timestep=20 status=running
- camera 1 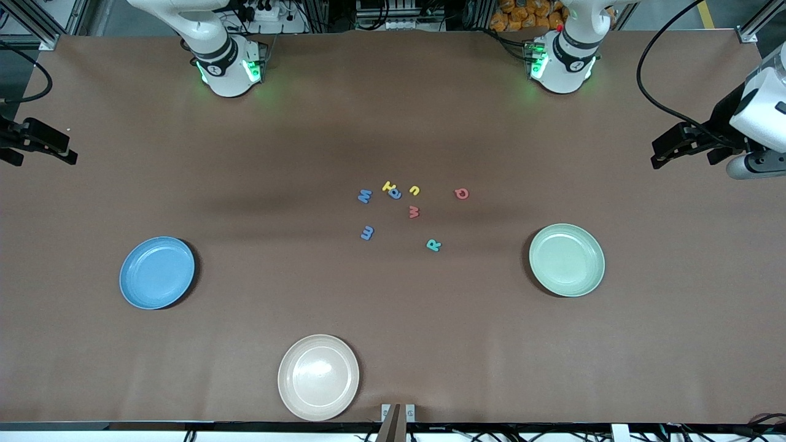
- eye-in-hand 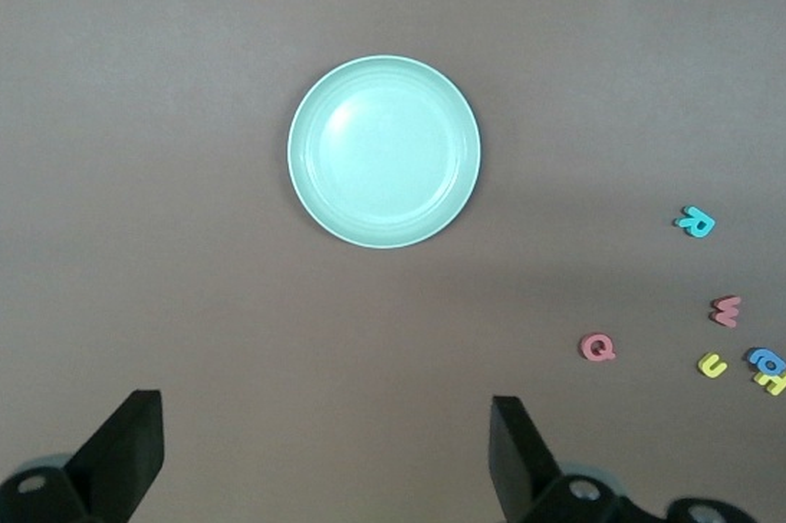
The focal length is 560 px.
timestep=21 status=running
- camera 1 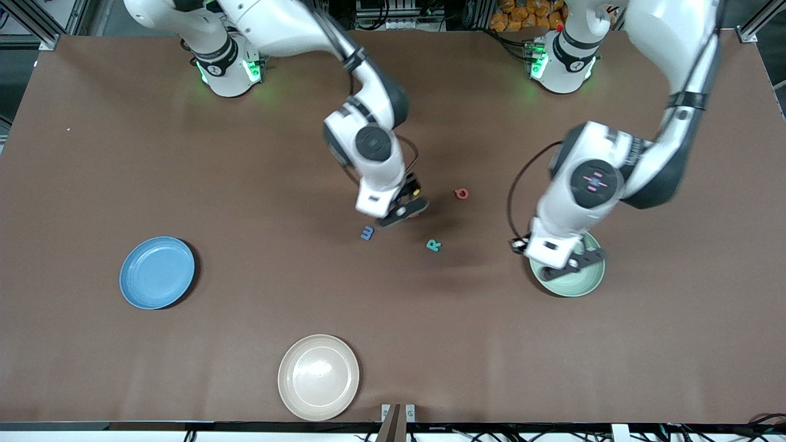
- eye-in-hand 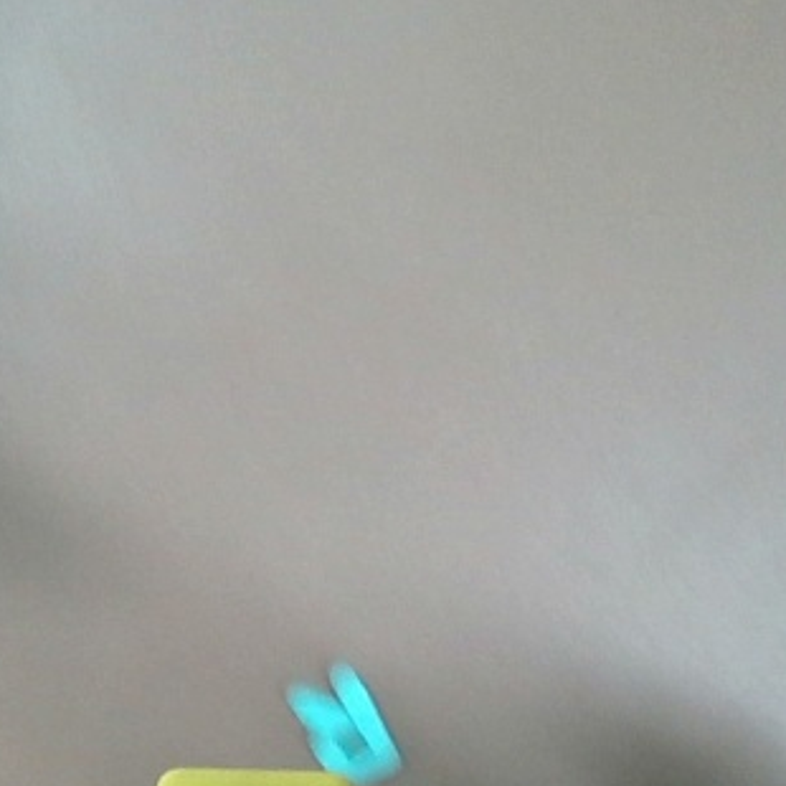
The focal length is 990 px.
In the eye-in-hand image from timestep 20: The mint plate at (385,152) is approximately 20 cm in width.
